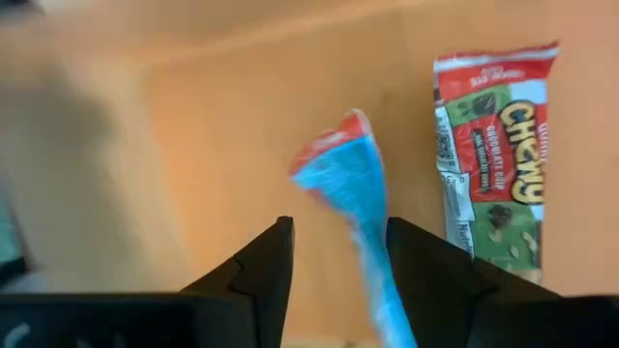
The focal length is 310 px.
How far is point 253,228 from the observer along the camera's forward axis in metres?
0.176

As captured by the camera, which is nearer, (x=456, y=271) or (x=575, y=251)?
(x=456, y=271)

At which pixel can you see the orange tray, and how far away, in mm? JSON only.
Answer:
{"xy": [194, 145], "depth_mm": 171}

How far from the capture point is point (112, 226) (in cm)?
21.0

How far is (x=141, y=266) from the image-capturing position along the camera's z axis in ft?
0.692

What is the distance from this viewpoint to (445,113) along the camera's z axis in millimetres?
103

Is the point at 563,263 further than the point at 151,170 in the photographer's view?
No

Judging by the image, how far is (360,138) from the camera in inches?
4.40

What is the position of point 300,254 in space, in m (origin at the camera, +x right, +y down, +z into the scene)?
(-0.006, 0.043, 0.172)

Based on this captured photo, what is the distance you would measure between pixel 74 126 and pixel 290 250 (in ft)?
0.600

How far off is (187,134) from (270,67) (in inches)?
2.42

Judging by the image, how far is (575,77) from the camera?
0.375ft

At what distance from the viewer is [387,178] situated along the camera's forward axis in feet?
0.478

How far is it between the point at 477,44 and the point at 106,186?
0.219 metres

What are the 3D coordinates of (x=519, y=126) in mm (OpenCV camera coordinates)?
(65, -15, 97)

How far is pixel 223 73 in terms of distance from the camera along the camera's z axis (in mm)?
154

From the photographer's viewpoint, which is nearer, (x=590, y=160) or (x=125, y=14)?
(x=590, y=160)

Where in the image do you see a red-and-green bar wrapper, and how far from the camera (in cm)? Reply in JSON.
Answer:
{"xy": [492, 156], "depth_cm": 10.1}

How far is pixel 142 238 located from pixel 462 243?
189 millimetres
